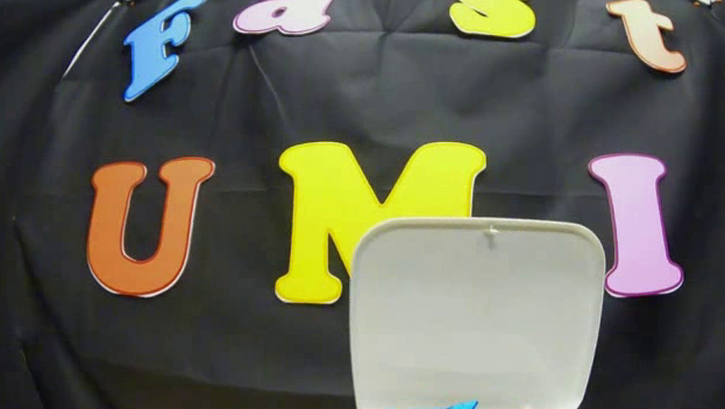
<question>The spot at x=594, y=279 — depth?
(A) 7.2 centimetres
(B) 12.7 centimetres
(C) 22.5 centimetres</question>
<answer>(C) 22.5 centimetres</answer>
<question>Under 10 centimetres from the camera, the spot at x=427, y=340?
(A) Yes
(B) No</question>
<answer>(B) No</answer>
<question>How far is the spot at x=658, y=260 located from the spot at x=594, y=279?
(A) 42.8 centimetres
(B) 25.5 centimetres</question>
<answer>(A) 42.8 centimetres</answer>
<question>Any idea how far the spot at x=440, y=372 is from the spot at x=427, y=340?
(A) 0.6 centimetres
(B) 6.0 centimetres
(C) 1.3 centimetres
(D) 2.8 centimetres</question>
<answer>(D) 2.8 centimetres</answer>
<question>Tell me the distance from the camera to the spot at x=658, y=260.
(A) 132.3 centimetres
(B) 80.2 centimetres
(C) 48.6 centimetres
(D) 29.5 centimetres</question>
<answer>(C) 48.6 centimetres</answer>
